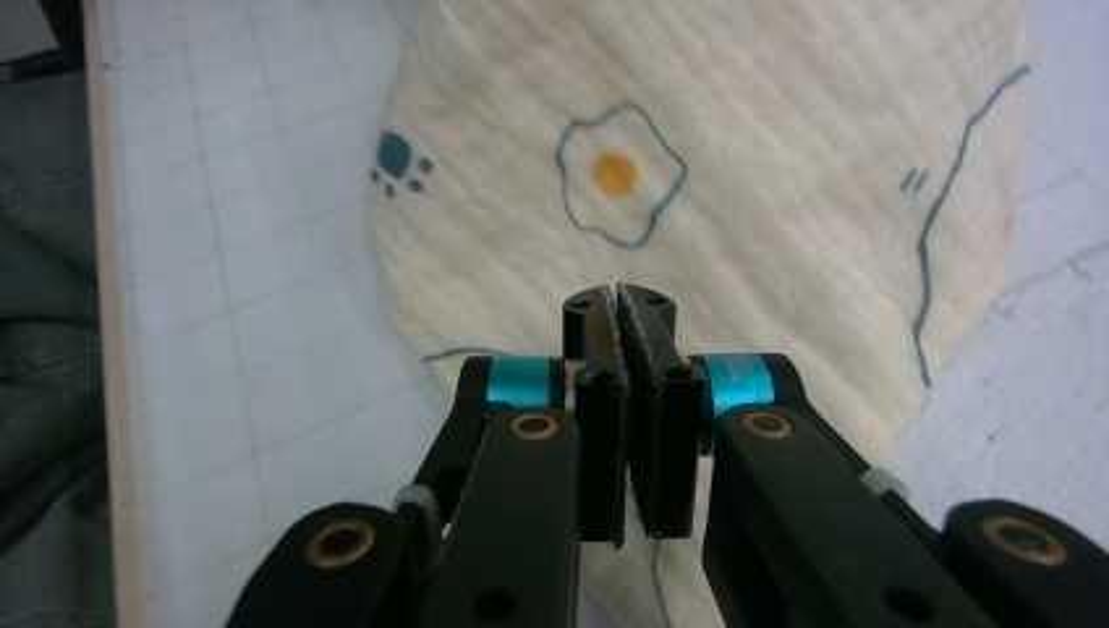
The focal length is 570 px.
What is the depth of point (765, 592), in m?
0.061
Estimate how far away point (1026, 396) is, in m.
0.120
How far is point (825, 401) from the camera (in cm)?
10.3
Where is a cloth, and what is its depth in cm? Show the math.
Location: (751, 179)
Opposite edges: (375, 231), (1008, 231)
Size in the image = 1008 - 375 = 633 px
Real size ≈ 16.1 cm
Distance = focal length · real size / size in the image = 570 · 16.1 / 633 = 14.5 cm
